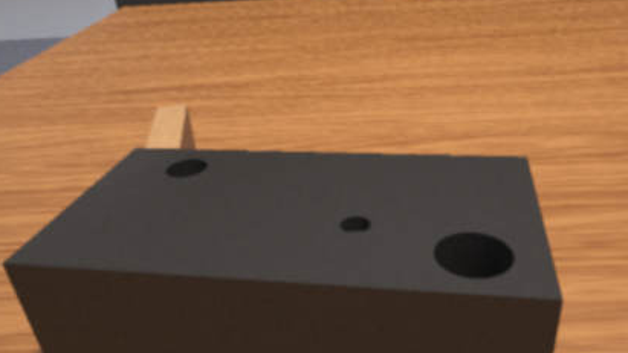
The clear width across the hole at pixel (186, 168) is 0.020 metres.
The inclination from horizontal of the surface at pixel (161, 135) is 0 deg.
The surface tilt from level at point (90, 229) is 0 deg.
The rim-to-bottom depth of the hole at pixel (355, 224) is 0.007 metres.
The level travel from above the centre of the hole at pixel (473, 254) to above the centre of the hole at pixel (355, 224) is 0.048 metres.
